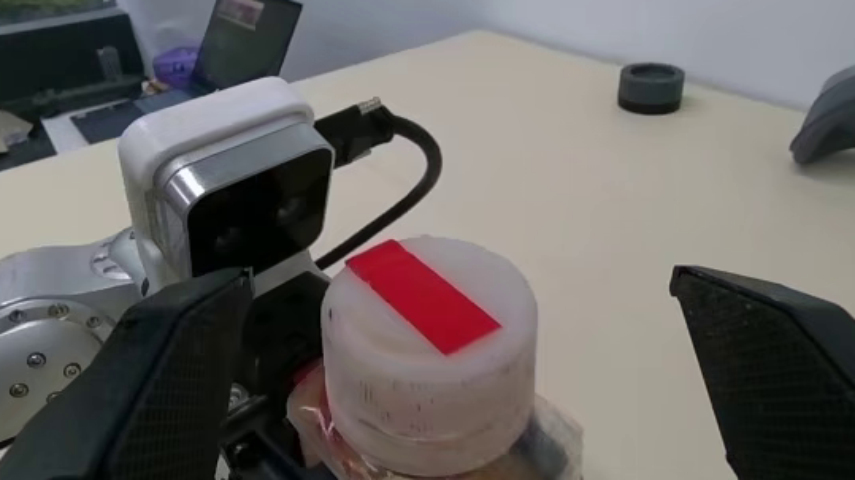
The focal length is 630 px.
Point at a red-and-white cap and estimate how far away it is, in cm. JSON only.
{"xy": [432, 322], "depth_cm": 10.4}
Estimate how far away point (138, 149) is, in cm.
13.9
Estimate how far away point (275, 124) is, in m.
0.150
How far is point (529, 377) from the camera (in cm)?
10.7
